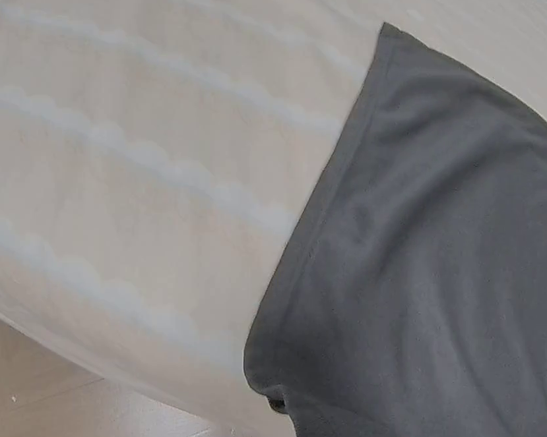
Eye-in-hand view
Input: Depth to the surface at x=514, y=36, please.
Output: 399 millimetres.
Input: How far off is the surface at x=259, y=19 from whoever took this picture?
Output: 277 millimetres.
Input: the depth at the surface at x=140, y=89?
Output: 221 millimetres.
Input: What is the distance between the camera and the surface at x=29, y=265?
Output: 168 millimetres.
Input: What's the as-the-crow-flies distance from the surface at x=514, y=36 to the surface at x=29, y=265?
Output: 591 millimetres.
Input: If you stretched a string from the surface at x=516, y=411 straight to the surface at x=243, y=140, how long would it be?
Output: 237 millimetres.
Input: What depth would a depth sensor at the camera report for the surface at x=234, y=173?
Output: 204 millimetres.
